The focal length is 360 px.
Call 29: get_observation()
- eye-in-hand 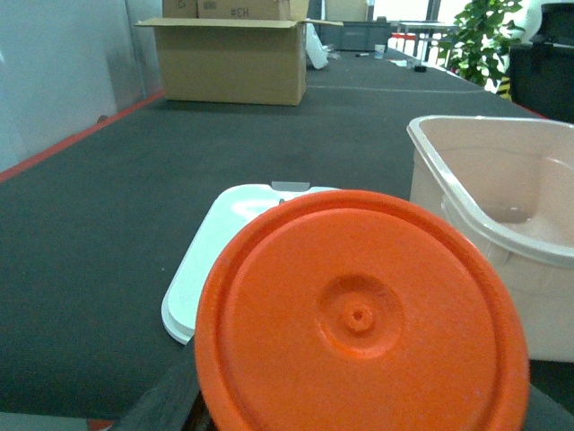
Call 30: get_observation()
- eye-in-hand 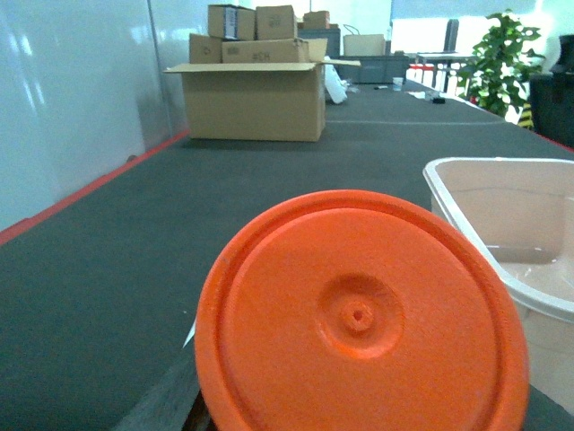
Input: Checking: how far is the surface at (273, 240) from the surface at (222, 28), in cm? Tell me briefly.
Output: Straight line: 124.3 centimeters.
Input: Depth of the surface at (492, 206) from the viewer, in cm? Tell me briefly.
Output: Approximately 51.9 centimeters.
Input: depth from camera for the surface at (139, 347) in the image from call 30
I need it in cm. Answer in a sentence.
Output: It's 41.3 centimeters away.
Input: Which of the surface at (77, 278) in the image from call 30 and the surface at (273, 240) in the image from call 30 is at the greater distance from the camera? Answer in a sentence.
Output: The surface at (77, 278) in the image from call 30 lies farther out.
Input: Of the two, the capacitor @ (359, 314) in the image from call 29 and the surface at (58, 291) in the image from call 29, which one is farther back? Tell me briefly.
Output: Probably the surface at (58, 291) in the image from call 29.
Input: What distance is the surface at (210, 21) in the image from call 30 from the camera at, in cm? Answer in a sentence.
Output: I'd say 113.7 centimeters.
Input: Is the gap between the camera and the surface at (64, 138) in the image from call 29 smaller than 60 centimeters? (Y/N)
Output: N
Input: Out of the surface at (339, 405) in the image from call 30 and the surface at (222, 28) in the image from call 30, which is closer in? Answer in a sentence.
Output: It looks like the surface at (339, 405) in the image from call 30 is nearer.
